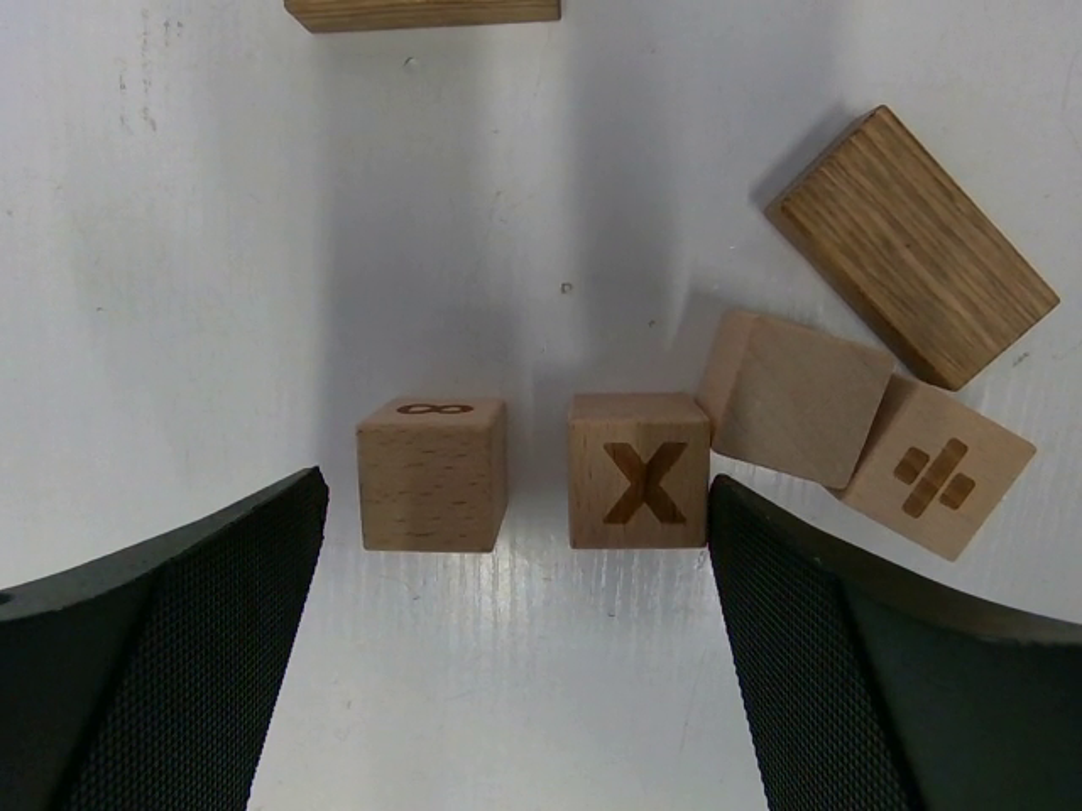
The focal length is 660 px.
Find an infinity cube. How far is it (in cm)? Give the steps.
Position in the image: (435, 475)
Edge pixels: (432, 401), (432, 551)
Apparent size = 551 - 401 = 150 px
Physical size ≈ 3.5 cm
Distance from the camera = focal length * physical size / apparent size = 660 * 3.5 / 150 = 15.4 cm
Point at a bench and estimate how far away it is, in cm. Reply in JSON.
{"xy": [205, 254], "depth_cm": 16.6}
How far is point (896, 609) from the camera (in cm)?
7.7
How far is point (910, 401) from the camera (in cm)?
13.5
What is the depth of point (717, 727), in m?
0.18
